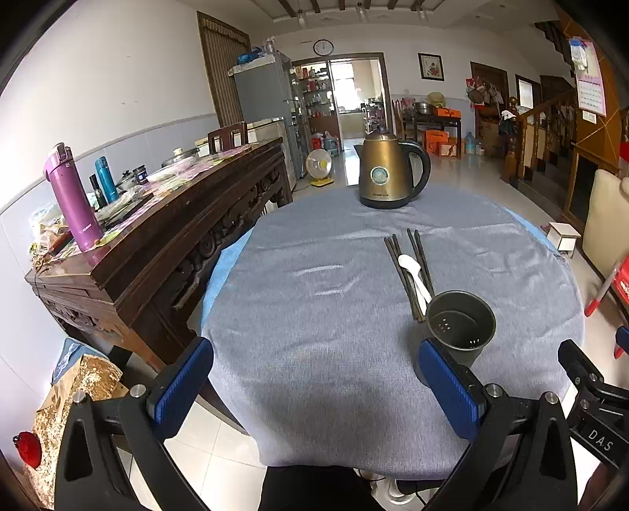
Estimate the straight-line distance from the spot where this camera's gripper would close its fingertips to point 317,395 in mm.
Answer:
195

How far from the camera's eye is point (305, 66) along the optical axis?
3.352m

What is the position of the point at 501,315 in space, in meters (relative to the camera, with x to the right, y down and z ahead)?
(0.311, 0.076, 0.308)

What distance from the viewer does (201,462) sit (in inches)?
25.45

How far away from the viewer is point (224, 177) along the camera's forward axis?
58.1 cm

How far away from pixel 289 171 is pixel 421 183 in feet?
7.200

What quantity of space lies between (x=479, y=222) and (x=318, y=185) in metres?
2.390

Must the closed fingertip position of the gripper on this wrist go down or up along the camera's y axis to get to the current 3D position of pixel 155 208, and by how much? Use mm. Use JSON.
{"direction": "up", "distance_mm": 148}

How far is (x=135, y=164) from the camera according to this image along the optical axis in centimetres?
114.9

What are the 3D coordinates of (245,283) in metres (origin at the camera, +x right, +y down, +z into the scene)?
(-0.138, 0.028, 0.475)

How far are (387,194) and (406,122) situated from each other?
4.068 meters

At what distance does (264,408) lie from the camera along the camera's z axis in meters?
0.273

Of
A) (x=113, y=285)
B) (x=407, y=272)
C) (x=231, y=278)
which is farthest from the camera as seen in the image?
(x=231, y=278)

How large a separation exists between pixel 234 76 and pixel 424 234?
10.322 ft

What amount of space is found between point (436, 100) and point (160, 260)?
486.2 centimetres

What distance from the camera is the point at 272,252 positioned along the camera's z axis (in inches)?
21.98

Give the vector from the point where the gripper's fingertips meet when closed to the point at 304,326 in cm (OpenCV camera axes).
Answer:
(-1.4, 5.5, 24.3)

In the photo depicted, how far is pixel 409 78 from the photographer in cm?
318.2

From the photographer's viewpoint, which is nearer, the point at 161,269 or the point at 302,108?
the point at 161,269

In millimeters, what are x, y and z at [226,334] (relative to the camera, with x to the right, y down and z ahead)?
(-148, 109, 378)

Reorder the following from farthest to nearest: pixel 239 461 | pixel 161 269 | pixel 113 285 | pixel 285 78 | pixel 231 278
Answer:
pixel 285 78, pixel 239 461, pixel 231 278, pixel 161 269, pixel 113 285

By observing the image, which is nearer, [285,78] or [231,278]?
[231,278]

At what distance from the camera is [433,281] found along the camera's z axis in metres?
0.402

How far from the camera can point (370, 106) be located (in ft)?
12.662

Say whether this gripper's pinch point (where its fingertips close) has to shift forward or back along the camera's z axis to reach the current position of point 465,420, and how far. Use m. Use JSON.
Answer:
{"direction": "back", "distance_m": 0.072}

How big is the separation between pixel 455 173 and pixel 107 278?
353.4 cm

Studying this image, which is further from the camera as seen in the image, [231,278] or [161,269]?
[231,278]
